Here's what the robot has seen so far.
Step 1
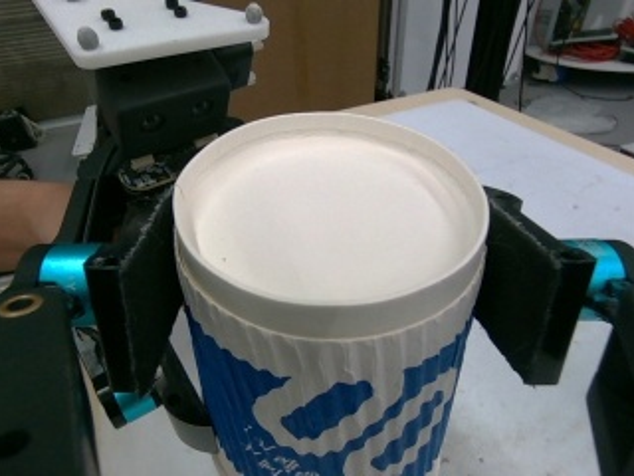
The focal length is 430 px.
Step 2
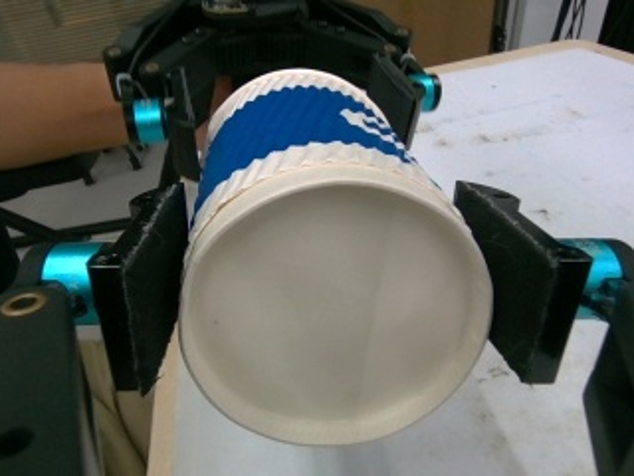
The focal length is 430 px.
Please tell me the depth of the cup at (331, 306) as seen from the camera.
77 millimetres
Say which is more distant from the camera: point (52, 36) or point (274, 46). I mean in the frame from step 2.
Point (52, 36)
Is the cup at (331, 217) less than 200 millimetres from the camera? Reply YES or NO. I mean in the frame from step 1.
YES
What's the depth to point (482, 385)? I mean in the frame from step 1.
256 millimetres
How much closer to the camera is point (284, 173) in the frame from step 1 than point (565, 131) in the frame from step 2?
312 millimetres
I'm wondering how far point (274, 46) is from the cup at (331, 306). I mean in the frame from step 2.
158 millimetres
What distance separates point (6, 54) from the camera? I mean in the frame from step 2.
2183 millimetres
